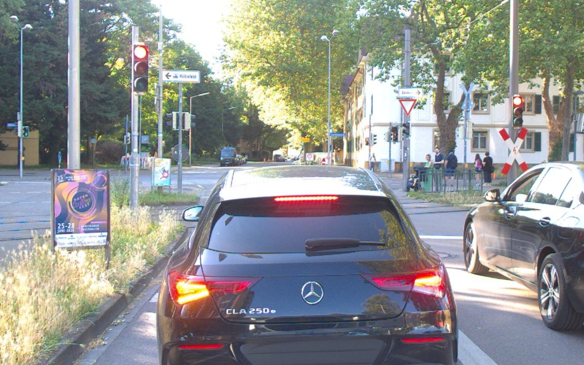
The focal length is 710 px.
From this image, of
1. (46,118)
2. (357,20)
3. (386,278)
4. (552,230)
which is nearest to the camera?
(386,278)

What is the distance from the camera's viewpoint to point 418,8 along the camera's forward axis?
4898cm

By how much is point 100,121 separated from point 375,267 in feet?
191

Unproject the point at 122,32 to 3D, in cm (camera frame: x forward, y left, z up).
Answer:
(6223, 1497, 1258)

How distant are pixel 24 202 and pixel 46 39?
37.1 metres

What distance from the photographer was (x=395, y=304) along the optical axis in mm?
3655

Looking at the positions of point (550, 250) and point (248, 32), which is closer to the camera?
point (550, 250)

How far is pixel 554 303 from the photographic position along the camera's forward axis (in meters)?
6.30

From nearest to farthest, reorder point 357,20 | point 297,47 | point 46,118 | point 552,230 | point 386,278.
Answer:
point 386,278 < point 552,230 < point 357,20 < point 46,118 < point 297,47

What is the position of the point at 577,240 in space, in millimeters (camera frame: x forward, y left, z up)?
(5866, -2356, -460)

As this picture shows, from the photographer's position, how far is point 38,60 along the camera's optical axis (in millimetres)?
54092

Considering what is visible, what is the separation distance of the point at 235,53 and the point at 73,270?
63.7m

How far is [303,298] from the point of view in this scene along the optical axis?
359 centimetres

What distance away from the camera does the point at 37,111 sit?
5423 cm

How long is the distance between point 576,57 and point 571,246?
106ft

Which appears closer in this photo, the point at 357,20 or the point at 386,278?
the point at 386,278

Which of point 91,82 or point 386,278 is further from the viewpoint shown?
point 91,82

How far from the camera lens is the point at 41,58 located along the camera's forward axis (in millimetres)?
54236

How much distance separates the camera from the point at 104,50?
62066 mm

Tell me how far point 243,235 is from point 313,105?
63.4 meters

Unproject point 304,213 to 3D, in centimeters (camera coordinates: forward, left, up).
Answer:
(394, -7, -17)

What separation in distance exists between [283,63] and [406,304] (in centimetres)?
5964

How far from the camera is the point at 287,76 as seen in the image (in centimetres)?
6212
